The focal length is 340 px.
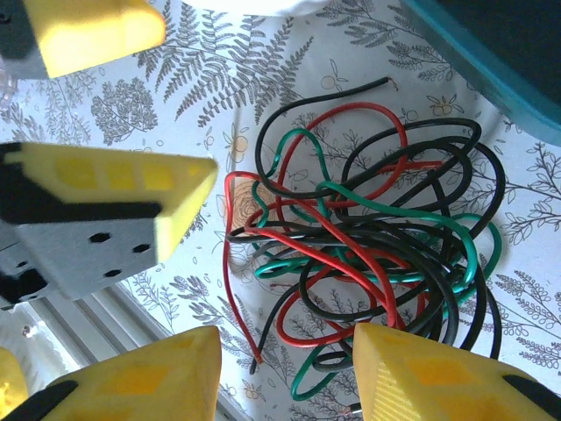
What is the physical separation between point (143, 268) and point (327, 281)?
0.357 ft

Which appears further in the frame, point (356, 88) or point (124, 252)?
point (356, 88)

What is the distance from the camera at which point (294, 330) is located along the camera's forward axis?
206mm

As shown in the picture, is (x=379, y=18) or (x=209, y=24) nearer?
(x=379, y=18)

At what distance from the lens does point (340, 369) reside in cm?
16.1

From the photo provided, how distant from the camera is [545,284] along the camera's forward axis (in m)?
0.155

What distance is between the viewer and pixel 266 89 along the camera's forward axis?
0.708 feet

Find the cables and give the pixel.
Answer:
(369, 236)

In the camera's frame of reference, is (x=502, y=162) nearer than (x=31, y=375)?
Yes

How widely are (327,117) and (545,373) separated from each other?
0.540 ft

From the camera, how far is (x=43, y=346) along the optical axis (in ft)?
1.002

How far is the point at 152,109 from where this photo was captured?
10.03 inches

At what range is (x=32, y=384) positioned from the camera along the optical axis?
1.006ft

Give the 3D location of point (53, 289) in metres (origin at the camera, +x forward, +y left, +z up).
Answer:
(0.121, 0.082, -0.028)

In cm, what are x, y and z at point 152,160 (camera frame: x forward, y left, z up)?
(11.0, 4.2, 1.6)

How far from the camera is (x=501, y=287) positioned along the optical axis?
0.162 metres

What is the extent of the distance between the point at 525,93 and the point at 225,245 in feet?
0.571

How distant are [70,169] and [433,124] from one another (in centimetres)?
15.9
